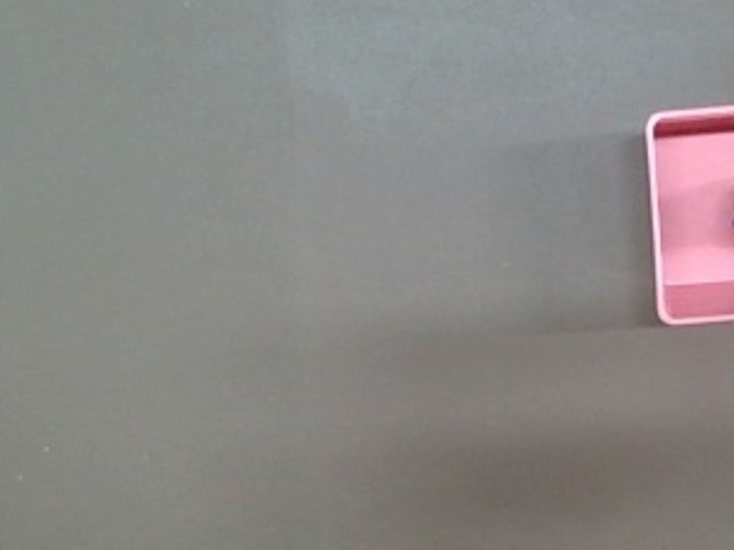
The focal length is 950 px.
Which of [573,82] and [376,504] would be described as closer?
[573,82]

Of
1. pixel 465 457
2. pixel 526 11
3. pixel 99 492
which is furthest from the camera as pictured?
pixel 99 492

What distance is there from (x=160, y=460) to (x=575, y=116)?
32.5 cm

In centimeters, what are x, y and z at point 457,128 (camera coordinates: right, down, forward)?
(5.3, -8.4, 54.8)

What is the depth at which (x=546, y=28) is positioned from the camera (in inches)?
20.93

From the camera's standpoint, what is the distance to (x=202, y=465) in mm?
603

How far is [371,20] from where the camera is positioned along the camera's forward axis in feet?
1.801

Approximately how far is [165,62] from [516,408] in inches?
11.22

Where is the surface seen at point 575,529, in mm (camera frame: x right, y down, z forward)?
(127, 156, 566)

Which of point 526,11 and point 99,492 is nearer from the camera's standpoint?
point 526,11

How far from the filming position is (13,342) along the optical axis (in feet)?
2.013

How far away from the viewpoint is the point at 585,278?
21.48 inches

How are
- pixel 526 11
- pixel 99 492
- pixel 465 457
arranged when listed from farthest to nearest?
1. pixel 99 492
2. pixel 465 457
3. pixel 526 11

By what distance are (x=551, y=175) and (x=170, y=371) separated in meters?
0.256

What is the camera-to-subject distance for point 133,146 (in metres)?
0.584

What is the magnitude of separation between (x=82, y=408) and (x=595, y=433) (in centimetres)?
31.1

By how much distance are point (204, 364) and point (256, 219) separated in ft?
0.307

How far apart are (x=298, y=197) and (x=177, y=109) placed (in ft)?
0.278

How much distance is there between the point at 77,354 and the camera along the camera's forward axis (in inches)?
23.92

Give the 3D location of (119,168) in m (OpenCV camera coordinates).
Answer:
(-0.141, -0.062, 0.587)

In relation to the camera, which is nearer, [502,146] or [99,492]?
[502,146]

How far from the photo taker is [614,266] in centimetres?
54.2

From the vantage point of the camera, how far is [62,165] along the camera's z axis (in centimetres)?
59.3
